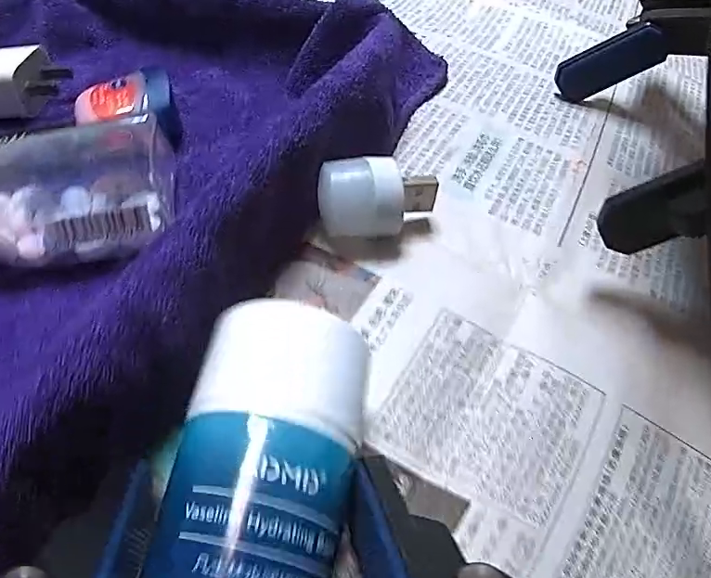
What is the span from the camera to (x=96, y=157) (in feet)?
0.468

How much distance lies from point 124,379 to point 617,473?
4.78 inches

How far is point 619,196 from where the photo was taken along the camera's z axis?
147 mm

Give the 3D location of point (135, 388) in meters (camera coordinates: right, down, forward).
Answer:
(-0.045, 0.020, 0.111)

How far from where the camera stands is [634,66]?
21.4cm

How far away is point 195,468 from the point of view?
94 mm

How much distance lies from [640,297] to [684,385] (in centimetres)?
3.2

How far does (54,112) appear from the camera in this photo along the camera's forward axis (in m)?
0.205

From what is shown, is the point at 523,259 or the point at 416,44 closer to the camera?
the point at 523,259

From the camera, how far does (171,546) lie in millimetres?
84

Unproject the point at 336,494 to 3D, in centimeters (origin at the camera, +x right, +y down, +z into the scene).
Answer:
(-0.3, 3.7, 10.0)

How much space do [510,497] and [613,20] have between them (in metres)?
0.305

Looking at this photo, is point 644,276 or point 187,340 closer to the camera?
point 187,340

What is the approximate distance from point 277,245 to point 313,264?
16mm

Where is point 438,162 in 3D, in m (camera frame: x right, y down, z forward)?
(0.030, -0.045, 0.199)

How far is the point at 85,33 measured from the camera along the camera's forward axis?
0.777 feet

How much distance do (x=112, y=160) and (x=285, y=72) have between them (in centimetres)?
9.5

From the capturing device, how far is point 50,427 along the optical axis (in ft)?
0.313

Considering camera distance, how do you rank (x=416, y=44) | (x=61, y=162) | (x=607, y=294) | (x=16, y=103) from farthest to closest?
(x=416, y=44) → (x=16, y=103) → (x=607, y=294) → (x=61, y=162)

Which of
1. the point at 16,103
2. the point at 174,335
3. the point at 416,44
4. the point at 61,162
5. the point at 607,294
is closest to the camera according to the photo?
the point at 174,335

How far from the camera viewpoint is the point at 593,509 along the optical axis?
12.5 cm

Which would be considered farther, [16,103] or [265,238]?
[16,103]

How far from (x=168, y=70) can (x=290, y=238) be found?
12.2 centimetres
